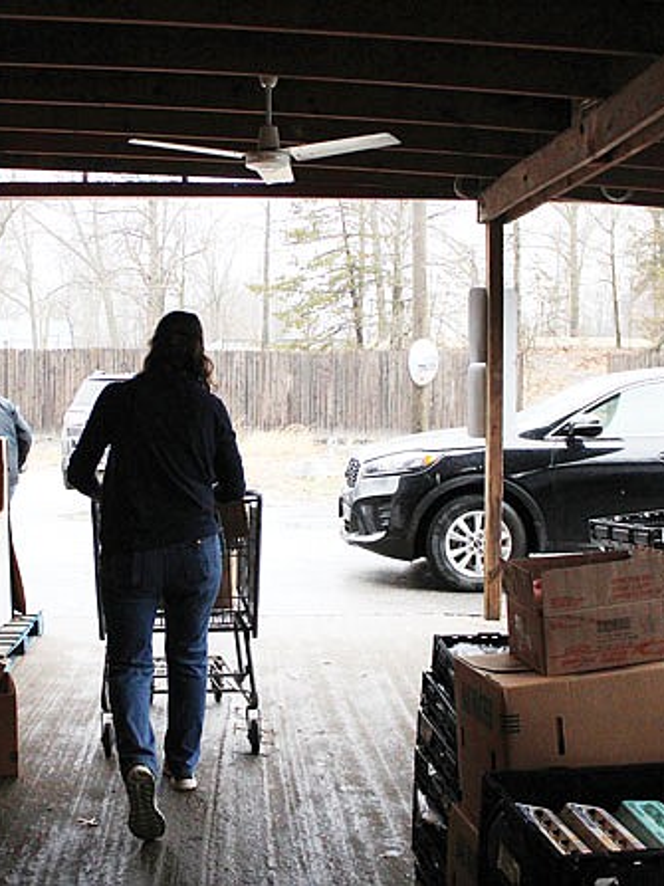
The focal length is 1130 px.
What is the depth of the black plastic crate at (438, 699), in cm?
313.0
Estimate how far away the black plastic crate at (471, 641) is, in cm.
326.0
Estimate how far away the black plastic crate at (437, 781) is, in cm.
310.5
